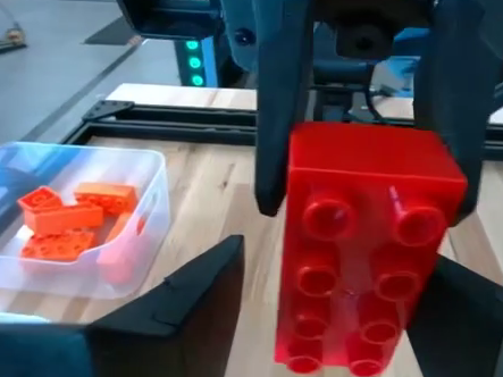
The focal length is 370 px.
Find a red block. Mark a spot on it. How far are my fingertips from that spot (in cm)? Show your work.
Where the fingertips would meet: pixel (323, 255), depth ≈ 11.0 cm
Red block: pixel (375, 191), depth ≈ 6.8 cm
Forward = object depth − fingertip depth = 6.8 − 11.0 = -4.2 cm
Right of the fingertips ≈ 0.6 cm
Down from the fingertips ≈ -1.9 cm
Straight-line distance = √(forward² + right² + down²) = √((-4.2)² + 0.6² + (-1.9)²) = 4.6 cm
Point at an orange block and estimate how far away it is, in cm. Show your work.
Position in the image: (112, 197)
Edge pixels: (104, 211), (106, 183)
Span in pixels = √((106 − 104)² + (211 − 183)²) = 28 px
Physical span ≈ 3.1 cm
Distance = focal length × physical span ÷ span in pixels = 370 × 3.1 ÷ 28 = 41.0 cm
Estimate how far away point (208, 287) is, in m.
0.071
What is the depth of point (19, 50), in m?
3.143
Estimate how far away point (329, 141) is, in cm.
8.0
